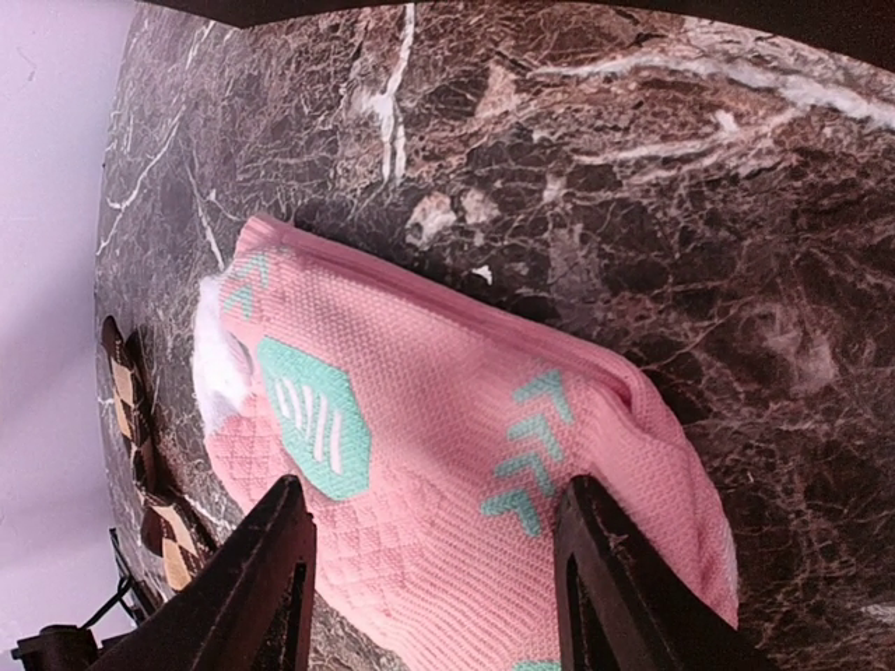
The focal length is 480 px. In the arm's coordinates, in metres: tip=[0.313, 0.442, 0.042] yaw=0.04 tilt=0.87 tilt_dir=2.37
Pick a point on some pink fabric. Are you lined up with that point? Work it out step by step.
Pink fabric: at (442, 576)
Where the gripper would land if lowered straight down: (498, 480)
Error right in the image ~ -0.013 m
Error up in the image ~ -0.026 m
Image right, in the arm's axes = (cos(yaw), sin(yaw)) = (cos(0.04), sin(0.04)) = (0.999, 0.040)
Image up, in the arm's axes = (-sin(yaw), cos(yaw)) = (-0.040, 0.999)
Move = error right * image right + error up * image up = -0.013 * (0.999, 0.040) + (-0.026) * (-0.040, 0.999) = (-0.012, -0.026) m
New position = tip + move = (0.313, 0.442) + (-0.012, -0.026) = (0.301, 0.416) m
Distance to move = sqrt((-0.012)**2 + (-0.026)**2) = 0.029 m
Lined up (within 0.02 m)? 0.029 >= 0.02, so no
